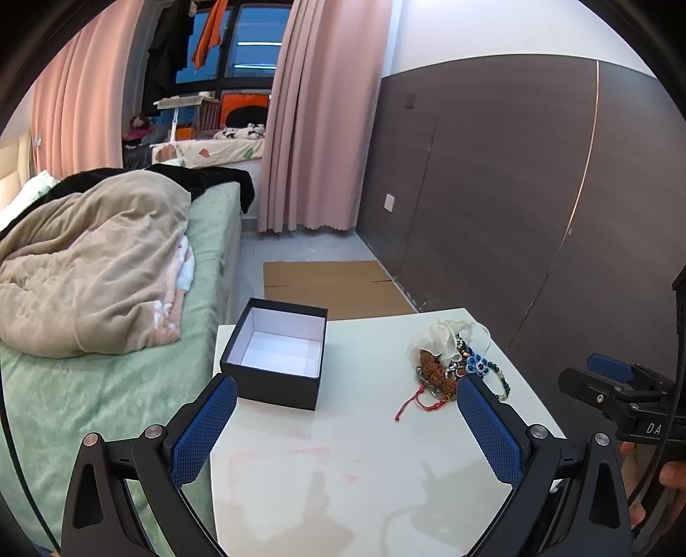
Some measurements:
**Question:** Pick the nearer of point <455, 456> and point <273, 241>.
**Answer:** point <455, 456>

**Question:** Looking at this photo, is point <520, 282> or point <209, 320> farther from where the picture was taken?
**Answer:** point <520, 282>

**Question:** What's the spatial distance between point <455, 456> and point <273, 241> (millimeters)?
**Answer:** 1612 mm

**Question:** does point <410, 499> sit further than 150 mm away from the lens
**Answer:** yes

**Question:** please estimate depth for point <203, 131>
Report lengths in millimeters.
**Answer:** 1688 mm

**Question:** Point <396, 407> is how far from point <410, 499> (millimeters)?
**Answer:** 119 mm

